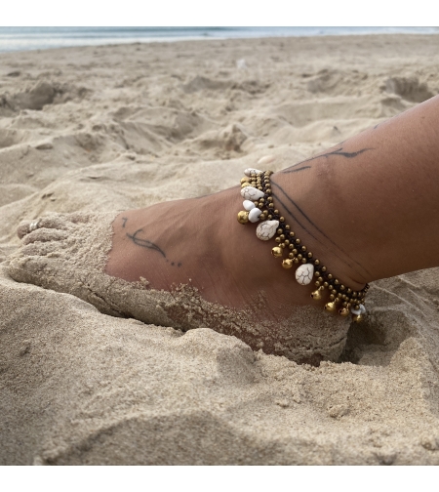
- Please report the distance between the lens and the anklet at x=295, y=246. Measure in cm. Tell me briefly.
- I'd say 43.1 cm.
